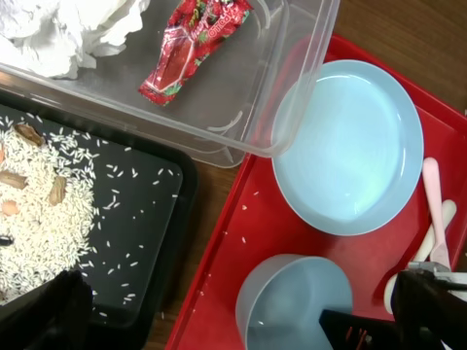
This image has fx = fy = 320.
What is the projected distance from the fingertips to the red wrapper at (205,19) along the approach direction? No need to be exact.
0.25 m
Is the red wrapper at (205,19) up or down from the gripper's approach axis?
up
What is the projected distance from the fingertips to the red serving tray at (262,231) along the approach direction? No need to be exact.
0.20 m
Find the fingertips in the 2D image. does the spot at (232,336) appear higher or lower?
lower
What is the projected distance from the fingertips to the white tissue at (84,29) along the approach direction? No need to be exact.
0.21 m
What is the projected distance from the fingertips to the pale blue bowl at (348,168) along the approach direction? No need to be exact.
0.25 m
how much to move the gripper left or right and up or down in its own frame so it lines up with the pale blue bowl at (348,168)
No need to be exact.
0.12 m to the right, then 0.07 m down
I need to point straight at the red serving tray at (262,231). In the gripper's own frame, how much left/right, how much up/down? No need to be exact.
0.02 m to the right, then 0.12 m down
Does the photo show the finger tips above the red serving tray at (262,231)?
no
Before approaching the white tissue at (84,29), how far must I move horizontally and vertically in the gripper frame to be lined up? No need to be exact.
0.13 m to the left, then 0.07 m up
